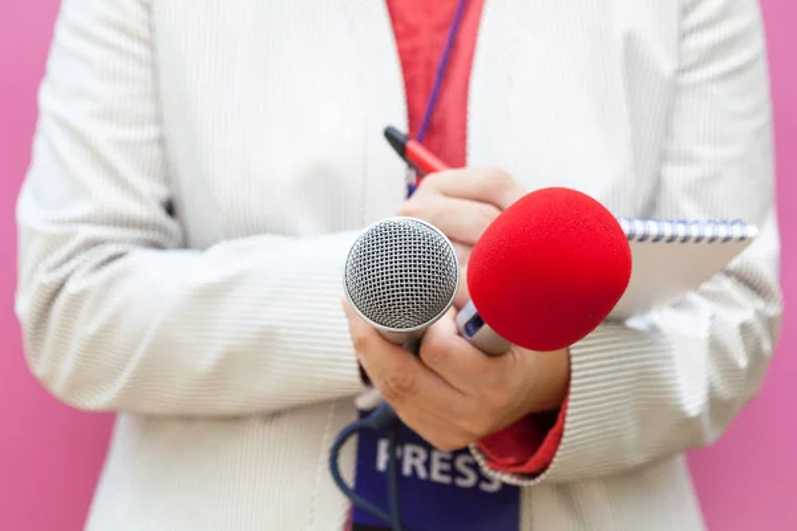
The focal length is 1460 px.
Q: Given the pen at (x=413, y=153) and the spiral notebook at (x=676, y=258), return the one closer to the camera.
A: spiral notebook
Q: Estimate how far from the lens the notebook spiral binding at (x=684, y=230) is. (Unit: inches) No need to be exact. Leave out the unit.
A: 29
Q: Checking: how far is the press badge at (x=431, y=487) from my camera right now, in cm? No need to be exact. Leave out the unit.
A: 91
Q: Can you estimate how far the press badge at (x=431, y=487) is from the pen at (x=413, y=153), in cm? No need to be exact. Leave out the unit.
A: 21
